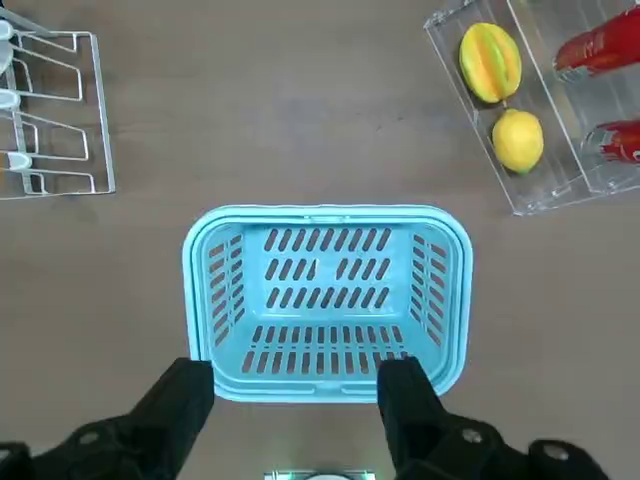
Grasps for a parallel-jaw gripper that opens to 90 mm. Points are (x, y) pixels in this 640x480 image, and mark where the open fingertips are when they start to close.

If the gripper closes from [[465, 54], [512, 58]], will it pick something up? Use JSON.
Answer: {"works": false, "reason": "slips"}

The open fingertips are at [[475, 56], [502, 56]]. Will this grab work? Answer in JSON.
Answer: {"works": false, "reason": "too_narrow"}

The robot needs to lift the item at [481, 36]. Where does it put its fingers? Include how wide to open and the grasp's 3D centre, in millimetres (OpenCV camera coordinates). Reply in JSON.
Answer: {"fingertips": [[459, 79], [521, 46]], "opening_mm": 90, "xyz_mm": [224, -243, 515]}

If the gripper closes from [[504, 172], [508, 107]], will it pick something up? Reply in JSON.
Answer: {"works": true}

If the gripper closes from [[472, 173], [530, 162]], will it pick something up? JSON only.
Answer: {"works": false, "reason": "finger_hits_object"}

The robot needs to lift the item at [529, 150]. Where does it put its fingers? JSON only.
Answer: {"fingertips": [[513, 174], [524, 109]]}

